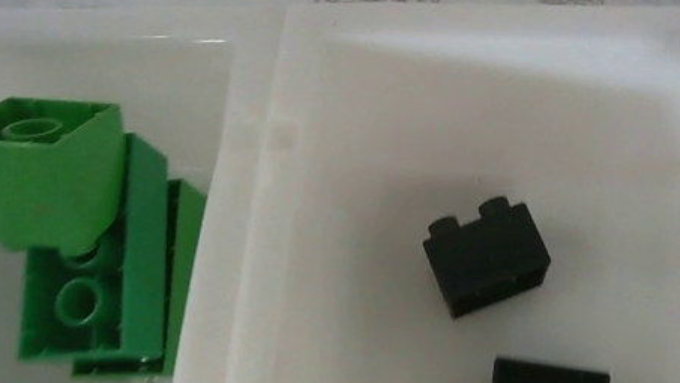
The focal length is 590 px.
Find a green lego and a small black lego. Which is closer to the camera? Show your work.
Green lego: pixel (32, 164), depth ≈ 13.9 cm
Small black lego: pixel (487, 260), depth ≈ 16.5 cm
Comparison: 13.9 < 16.5
Closer: green lego
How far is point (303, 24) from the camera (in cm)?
13.7
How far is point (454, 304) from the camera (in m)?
0.171
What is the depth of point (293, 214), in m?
0.127
